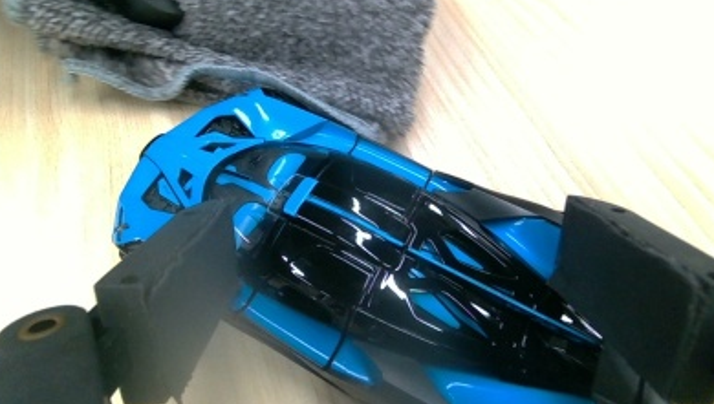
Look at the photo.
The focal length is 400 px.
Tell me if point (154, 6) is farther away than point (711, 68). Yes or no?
No
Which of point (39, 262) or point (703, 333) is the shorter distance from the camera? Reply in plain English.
Measured from the camera, the closer of point (39, 262) and point (703, 333) is point (703, 333).
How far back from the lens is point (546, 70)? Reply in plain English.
The estimated depth of point (546, 70) from the camera is 16.4 cm.
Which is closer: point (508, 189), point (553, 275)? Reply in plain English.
The nearer to the camera, of point (508, 189) and point (553, 275), is point (553, 275).
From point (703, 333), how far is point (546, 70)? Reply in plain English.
The actual distance between point (703, 333) and point (546, 70) is close to 13.5 cm.
